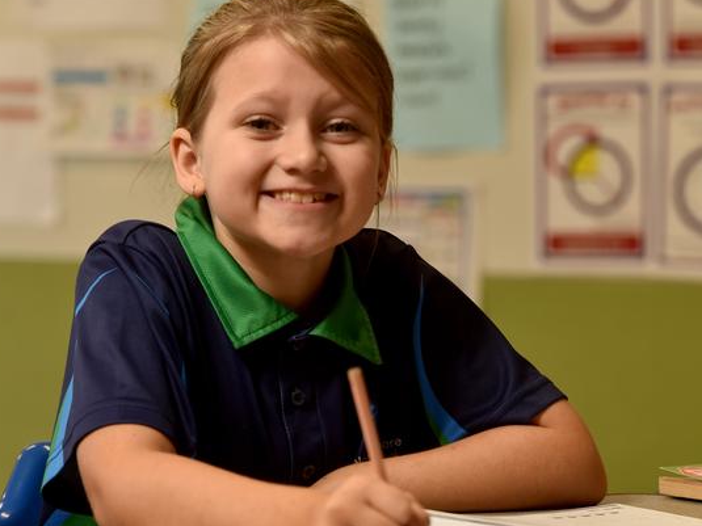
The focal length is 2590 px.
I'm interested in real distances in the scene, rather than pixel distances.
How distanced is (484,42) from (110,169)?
962 mm

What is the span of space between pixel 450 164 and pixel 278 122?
230 centimetres

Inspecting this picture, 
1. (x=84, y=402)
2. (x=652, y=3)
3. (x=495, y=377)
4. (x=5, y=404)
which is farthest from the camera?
(x=5, y=404)

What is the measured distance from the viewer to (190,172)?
2.58 metres

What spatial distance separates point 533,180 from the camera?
14.8 ft

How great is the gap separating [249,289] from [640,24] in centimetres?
208

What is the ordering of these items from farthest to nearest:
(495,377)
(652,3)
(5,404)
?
1. (5,404)
2. (652,3)
3. (495,377)

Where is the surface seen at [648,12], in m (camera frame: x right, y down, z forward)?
(0.50, -0.42, 4.38)

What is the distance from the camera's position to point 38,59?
17.5 ft

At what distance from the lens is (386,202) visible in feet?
15.3

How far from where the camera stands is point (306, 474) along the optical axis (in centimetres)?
244

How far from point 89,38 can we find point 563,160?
1199 millimetres

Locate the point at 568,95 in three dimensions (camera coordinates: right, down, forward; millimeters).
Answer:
(376, -290, 4475)

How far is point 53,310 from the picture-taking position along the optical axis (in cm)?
528

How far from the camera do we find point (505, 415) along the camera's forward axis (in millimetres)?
2523

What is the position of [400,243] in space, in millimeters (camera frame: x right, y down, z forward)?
(53, -21, 2764)

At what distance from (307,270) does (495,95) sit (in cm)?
207

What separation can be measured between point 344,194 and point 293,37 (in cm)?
15

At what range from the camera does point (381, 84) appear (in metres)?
2.49

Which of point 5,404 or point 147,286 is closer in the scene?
point 147,286

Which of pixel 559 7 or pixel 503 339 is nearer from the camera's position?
pixel 503 339

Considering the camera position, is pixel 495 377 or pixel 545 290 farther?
pixel 545 290

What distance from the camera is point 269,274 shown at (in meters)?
2.53
